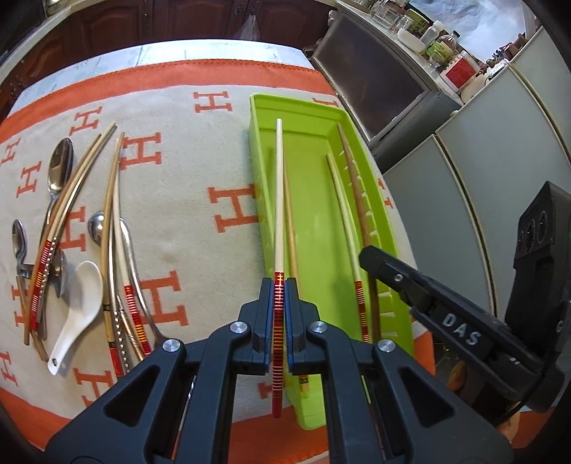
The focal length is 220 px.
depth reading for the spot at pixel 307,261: 7.8 inches.
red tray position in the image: Can't see any red tray.
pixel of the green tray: 261,171
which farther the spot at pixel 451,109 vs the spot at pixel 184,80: The spot at pixel 451,109.
